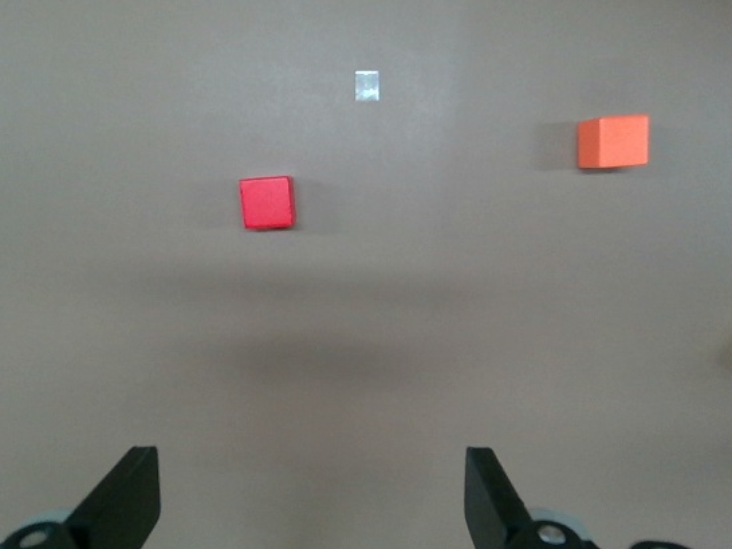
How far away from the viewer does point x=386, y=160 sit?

Somewhere near 21.6 inches.

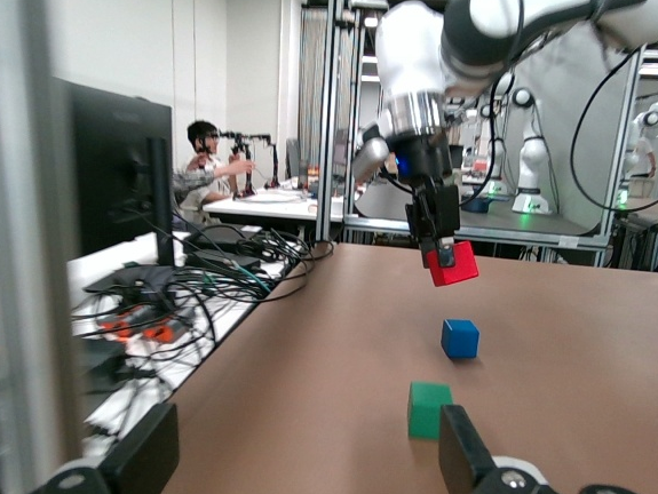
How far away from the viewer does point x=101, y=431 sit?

Somewhere near 20.1 inches.

